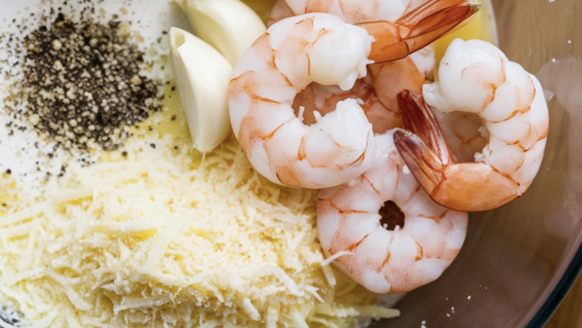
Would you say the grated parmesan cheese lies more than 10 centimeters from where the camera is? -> yes
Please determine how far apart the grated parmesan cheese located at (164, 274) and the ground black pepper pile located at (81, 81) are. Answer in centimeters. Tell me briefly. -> Somewhere around 6.9 centimeters.
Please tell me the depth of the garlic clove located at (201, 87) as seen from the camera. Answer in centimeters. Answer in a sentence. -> The depth is 29.8 centimeters.
